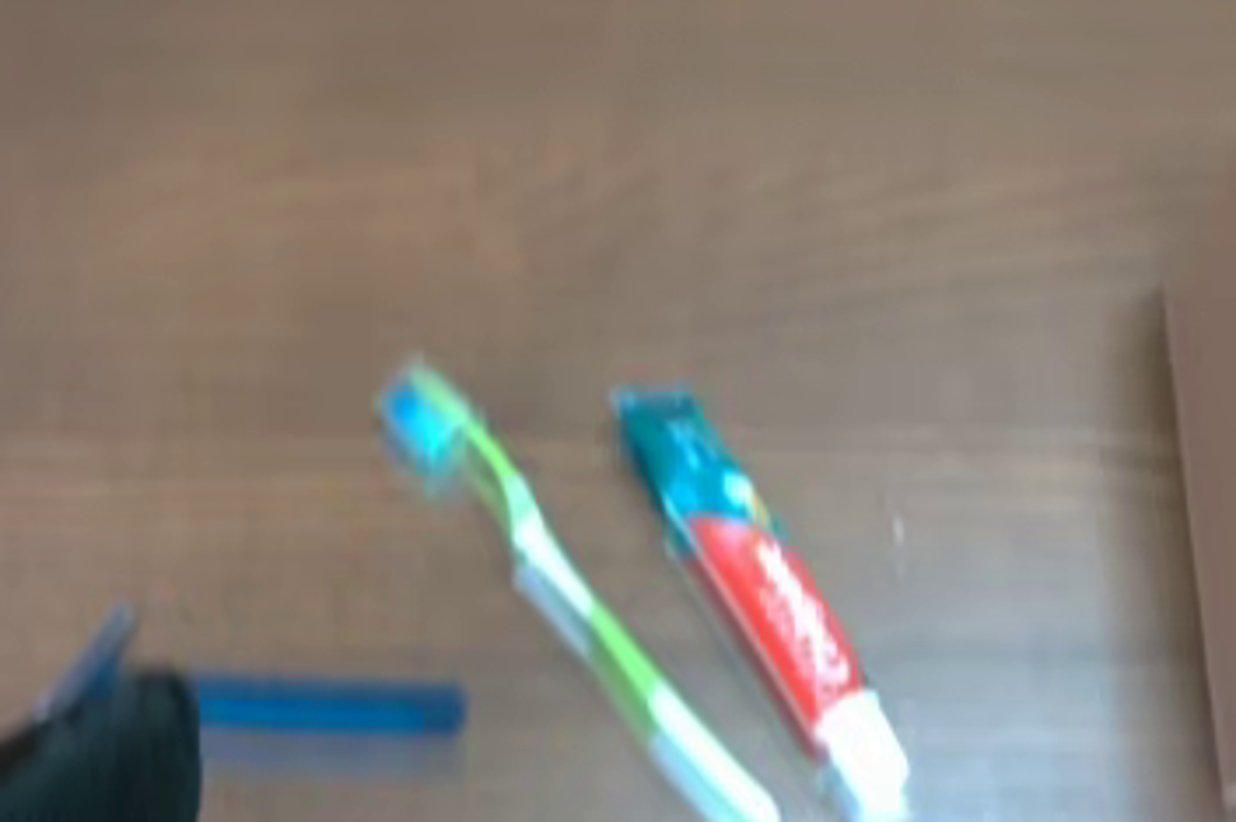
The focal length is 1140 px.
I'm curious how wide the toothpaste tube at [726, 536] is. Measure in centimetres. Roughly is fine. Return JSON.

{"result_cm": 3}

